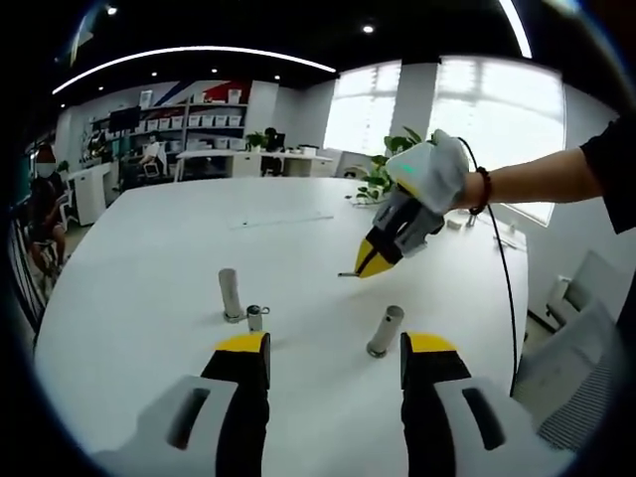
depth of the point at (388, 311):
0.192 metres
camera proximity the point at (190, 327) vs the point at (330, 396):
The point at (330, 396)
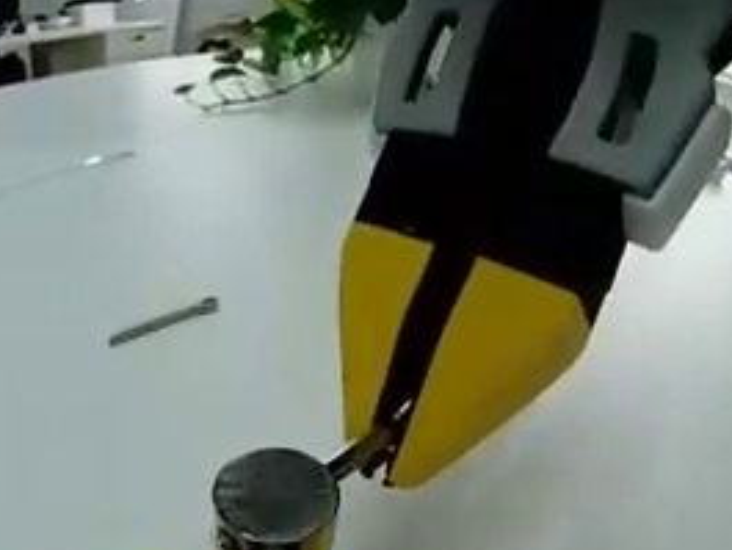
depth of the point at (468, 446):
0.102 metres
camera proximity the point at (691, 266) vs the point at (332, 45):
The point at (691, 266)
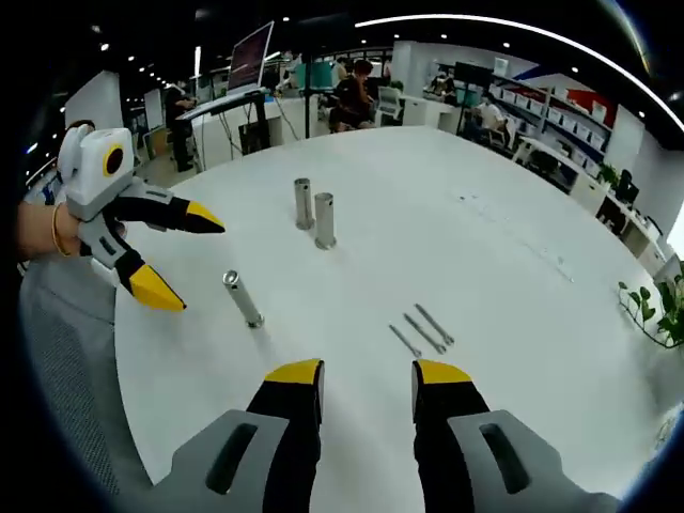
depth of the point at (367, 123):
2.005 metres
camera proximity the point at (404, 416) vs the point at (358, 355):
The point at (404, 416)
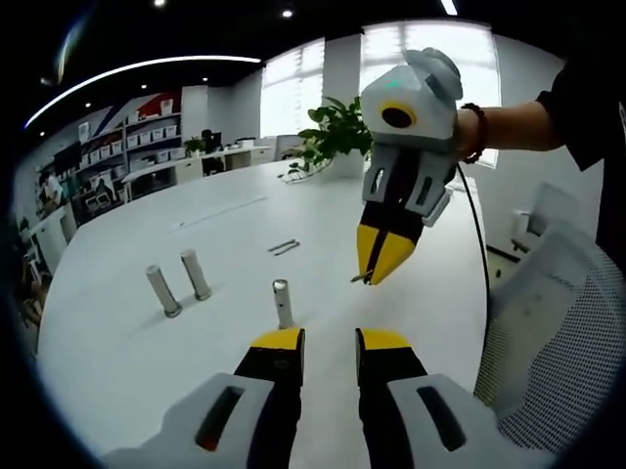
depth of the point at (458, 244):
0.368 metres
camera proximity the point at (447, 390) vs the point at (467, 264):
The point at (447, 390)
